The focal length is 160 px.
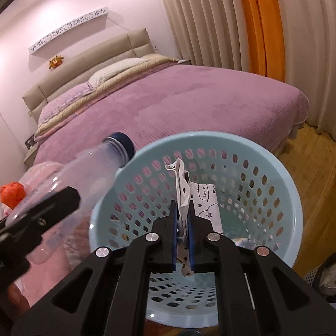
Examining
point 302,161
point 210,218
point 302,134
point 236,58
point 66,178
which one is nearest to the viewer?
point 66,178

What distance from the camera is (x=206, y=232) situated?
0.279 ft

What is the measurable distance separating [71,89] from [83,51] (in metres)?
0.667

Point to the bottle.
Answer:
(89,170)

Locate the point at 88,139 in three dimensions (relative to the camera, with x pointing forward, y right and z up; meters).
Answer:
(0.801, -0.443, 0.157)

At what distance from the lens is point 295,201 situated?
5.26 inches

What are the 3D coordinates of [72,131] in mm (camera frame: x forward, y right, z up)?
(1021, -727, 269)

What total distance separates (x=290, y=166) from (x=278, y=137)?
0.393 m

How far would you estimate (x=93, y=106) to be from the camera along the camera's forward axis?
1.278 m

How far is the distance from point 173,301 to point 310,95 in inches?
64.51

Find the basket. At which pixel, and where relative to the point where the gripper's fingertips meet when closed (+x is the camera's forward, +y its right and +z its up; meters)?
(280, 180), offset (0.032, 0.126, 0.021)

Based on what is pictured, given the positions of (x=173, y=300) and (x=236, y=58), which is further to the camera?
(x=236, y=58)

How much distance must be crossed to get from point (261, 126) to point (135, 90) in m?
0.996

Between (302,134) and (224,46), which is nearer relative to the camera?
(302,134)

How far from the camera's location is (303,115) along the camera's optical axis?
700mm

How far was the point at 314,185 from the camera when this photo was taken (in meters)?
0.698

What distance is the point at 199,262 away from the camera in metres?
0.065

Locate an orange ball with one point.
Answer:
(11, 194)

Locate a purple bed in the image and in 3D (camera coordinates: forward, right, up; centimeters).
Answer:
(183, 104), at (73.3, 6.8, 31.2)

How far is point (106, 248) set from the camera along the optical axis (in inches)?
2.70

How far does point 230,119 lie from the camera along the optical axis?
553 mm
